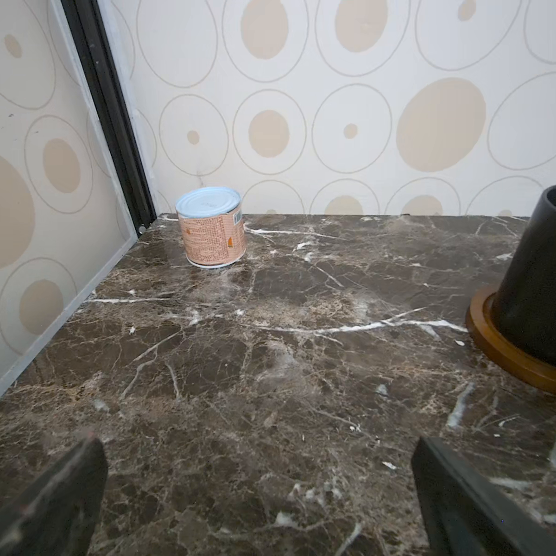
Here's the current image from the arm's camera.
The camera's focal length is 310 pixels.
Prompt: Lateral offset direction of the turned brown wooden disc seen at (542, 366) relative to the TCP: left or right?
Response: Right.

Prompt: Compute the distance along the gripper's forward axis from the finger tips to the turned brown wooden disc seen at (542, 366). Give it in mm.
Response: 106 millimeters.

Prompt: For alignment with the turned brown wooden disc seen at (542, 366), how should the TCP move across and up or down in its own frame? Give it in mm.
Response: 197 millimeters right, then 62 millimeters down.

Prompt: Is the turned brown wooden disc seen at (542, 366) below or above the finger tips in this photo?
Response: Above.

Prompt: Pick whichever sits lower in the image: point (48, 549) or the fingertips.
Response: Point (48, 549).

